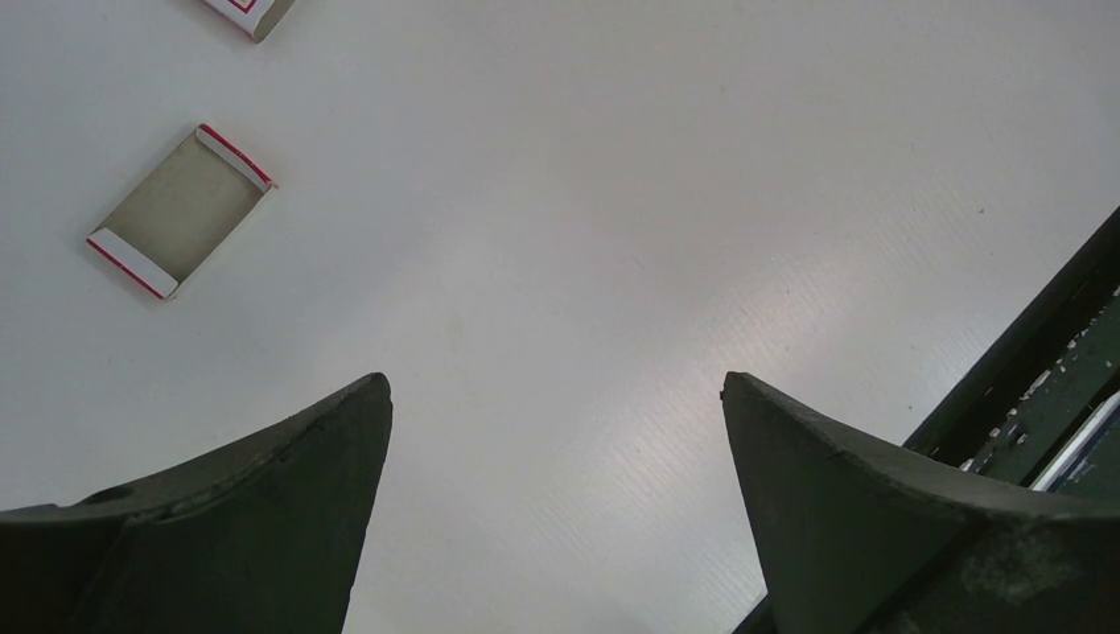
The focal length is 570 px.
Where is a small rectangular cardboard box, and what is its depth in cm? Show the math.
Pixel: (208, 185)
Edges: (125, 271), (239, 152)
Span in pixels = √((239 - 125)² + (271 - 152)²) = 165 px
True span ≈ 6.9 cm
Depth = focal length × true span / span in pixels = 570 × 6.9 / 165 = 23.8 cm
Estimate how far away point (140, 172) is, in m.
0.24
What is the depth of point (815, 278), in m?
0.32
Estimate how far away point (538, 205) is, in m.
0.28
